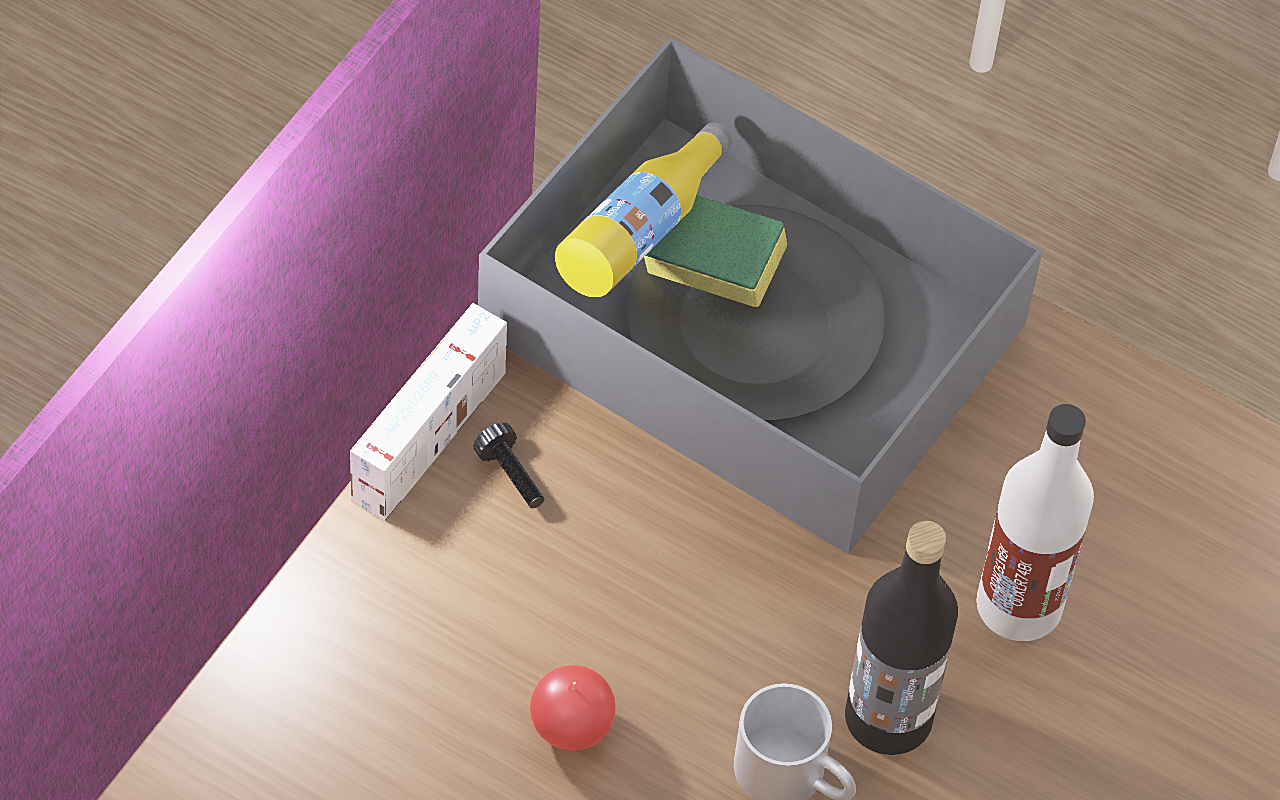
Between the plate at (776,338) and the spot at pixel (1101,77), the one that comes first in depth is the plate at (776,338).
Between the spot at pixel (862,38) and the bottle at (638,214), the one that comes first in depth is the bottle at (638,214).
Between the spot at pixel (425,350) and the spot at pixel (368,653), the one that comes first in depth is the spot at pixel (368,653).
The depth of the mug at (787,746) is 3.40 meters.
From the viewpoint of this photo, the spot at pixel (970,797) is 3.39 meters away.
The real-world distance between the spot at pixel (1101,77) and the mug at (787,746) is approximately 1.63 meters.
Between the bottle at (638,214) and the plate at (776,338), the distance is 0.19 meters.
